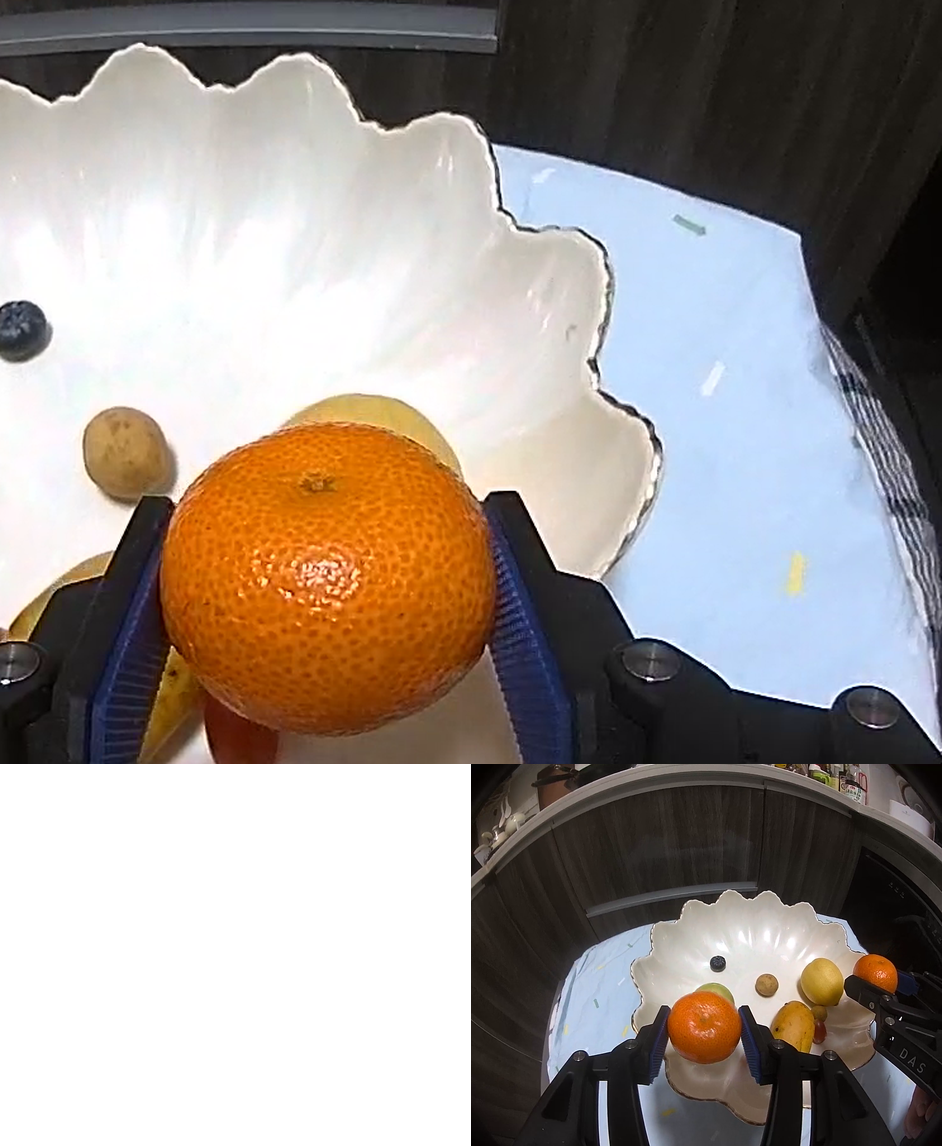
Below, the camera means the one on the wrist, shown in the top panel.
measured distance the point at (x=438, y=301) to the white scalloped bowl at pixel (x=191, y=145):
4.2 inches
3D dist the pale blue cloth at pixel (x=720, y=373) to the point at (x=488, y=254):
3.9 inches
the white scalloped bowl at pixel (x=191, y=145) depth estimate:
10.0 inches
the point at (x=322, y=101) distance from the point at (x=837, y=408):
8.2 inches
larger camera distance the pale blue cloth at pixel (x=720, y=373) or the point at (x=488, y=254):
The pale blue cloth at pixel (x=720, y=373)
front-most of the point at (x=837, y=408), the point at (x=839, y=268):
The point at (x=837, y=408)
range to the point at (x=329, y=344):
10.0 inches
